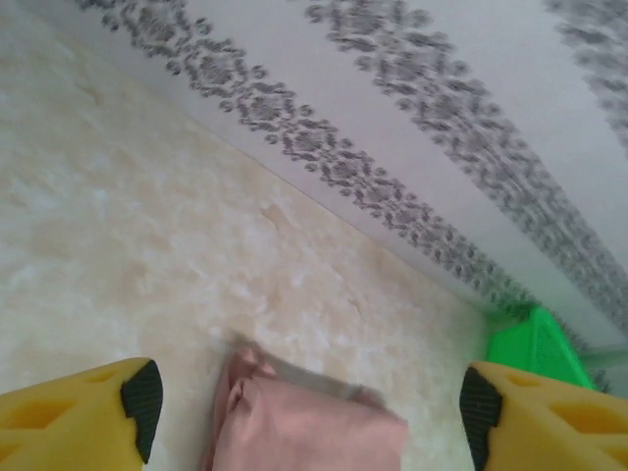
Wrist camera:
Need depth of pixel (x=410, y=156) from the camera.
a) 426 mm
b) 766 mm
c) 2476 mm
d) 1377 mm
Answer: a
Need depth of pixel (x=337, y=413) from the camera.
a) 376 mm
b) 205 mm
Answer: a
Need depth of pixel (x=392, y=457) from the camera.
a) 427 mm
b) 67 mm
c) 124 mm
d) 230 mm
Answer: a
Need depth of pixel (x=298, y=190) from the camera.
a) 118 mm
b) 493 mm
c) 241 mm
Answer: b
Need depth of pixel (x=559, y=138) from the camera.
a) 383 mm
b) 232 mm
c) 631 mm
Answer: a
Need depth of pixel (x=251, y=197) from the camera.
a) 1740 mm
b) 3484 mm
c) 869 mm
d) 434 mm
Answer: d
